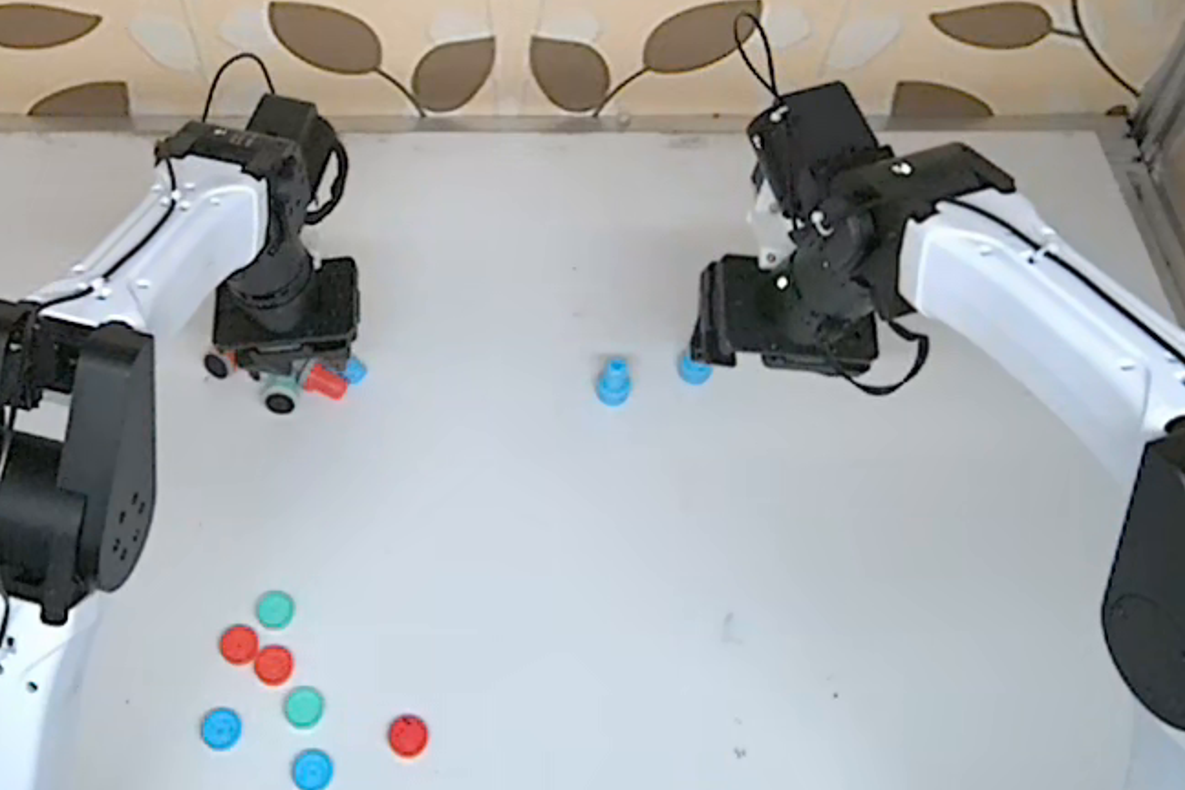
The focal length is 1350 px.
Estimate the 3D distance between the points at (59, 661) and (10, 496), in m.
0.08
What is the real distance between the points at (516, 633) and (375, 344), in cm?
26.4
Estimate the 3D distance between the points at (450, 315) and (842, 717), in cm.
41.4
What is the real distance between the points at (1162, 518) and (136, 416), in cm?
42.4
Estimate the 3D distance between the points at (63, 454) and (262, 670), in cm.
36.3
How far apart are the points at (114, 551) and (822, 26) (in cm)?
82.5
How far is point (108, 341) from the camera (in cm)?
62.1
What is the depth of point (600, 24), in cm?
118.6
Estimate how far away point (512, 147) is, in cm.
123.0
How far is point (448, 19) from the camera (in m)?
1.17
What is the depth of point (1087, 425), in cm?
57.7
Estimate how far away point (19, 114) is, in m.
1.26
